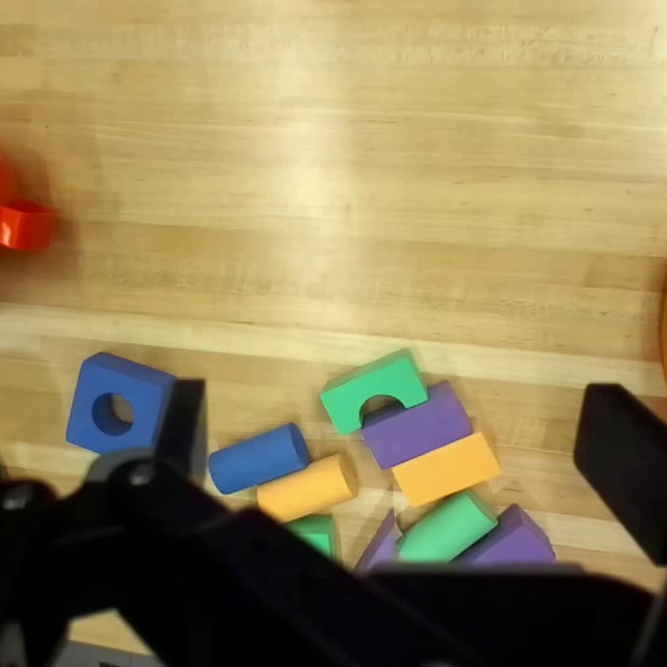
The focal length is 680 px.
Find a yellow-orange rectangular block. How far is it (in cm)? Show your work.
Position in the image: (460, 464)
Edges: (401, 489), (491, 452)
Span in the image = sqrt((491 - 401)^2 + (489 - 452)^2) = 97 px
Physical span ≈ 7.4 cm
Distance = focal length * physical span / span in the image = 680 * 7.4 / 97 = 51.9 cm
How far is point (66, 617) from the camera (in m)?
0.112
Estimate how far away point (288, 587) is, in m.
0.082
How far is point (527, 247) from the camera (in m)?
0.517
